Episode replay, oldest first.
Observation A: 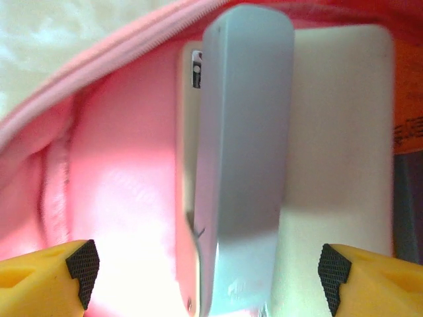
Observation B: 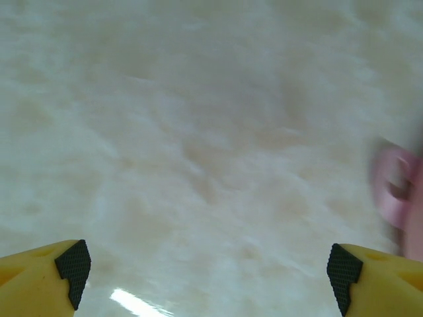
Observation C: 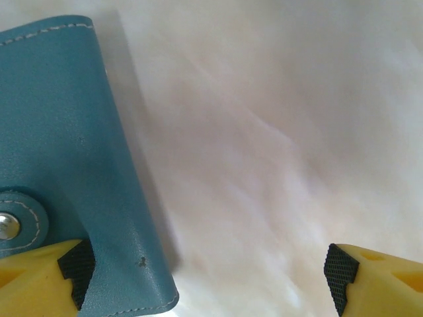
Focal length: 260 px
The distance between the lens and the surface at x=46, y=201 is 9 cm.
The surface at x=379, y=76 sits 11 cm from the camera.
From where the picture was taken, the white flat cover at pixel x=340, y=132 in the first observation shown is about 13 cm away.
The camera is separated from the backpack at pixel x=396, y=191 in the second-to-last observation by 23 cm.
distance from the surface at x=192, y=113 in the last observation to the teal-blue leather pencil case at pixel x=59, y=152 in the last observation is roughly 5 cm
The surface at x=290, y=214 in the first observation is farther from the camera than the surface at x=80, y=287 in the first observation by 5 cm.
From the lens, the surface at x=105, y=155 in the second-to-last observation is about 20 cm away.
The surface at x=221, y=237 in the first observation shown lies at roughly 11 cm from the camera.
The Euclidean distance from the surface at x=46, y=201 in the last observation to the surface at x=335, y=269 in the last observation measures 10 cm.
